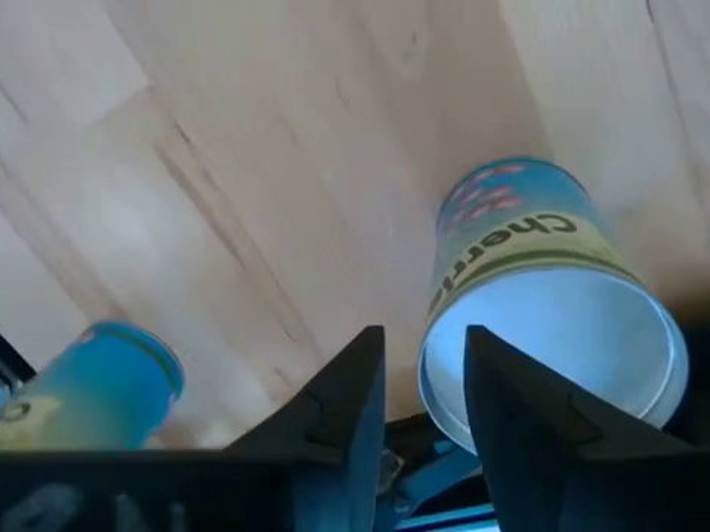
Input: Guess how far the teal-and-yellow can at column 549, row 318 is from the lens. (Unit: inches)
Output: approx. 5 in
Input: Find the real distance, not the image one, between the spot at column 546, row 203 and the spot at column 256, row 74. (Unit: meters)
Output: approx. 0.13 m
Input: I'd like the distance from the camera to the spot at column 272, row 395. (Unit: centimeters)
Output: approx. 28 cm
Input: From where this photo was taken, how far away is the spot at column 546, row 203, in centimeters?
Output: approx. 14 cm
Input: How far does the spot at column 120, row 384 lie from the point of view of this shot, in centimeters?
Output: approx. 25 cm
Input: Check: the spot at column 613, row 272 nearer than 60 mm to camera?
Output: no
